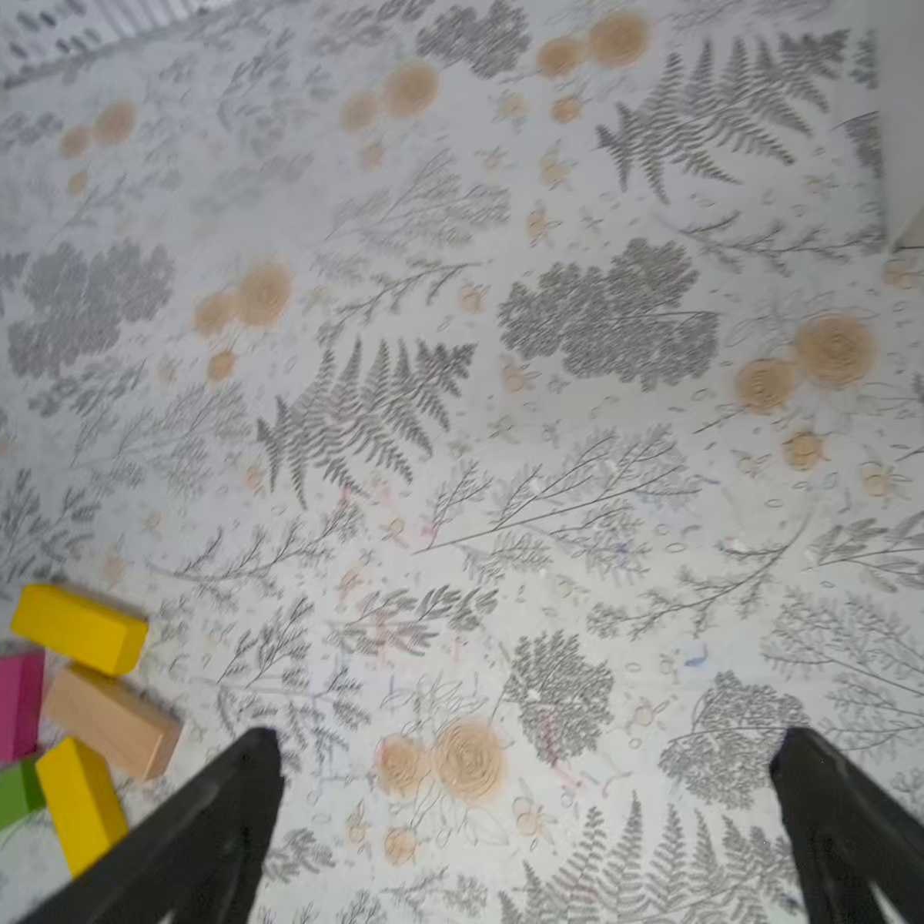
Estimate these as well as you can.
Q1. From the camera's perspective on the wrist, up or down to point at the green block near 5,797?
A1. Camera frame says down.

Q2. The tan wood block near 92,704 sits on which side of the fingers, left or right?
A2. Left, judging by the image.

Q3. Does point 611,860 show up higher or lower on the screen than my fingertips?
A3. In the image, point 611,860 appears lower than the fingertips.

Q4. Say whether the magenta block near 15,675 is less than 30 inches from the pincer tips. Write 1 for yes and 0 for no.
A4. 1

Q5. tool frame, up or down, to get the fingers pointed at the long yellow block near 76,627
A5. Go down.

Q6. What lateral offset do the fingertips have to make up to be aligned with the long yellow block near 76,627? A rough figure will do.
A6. I'd say 12 inches left.

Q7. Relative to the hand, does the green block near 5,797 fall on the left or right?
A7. Looks like left.

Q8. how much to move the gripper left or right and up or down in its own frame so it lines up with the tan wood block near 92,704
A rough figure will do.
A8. It's 11 inches left and 7 inches down in the gripper's frame.

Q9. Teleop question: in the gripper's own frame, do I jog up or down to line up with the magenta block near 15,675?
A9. In the gripper's own frame, pointing straight at the magenta block near 15,675 requires the gripper to move down.

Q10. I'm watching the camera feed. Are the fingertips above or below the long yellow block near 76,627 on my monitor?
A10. In the 2D image, the fingertips are below the long yellow block near 76,627.

